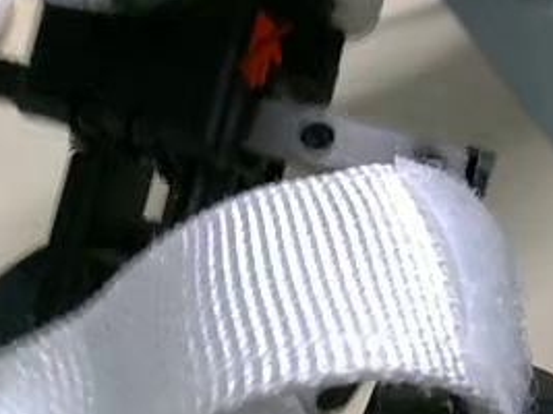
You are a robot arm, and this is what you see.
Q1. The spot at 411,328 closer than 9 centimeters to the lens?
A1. Yes

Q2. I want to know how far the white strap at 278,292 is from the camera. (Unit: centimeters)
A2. Depth: 6.3 centimeters.

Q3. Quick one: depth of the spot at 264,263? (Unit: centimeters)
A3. 6.5 centimeters from the camera.

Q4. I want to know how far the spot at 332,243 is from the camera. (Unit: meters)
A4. Depth: 0.065 meters.

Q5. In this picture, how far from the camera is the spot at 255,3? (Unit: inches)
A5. I'd estimate 5.5 inches.

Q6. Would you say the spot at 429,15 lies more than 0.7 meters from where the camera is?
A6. No

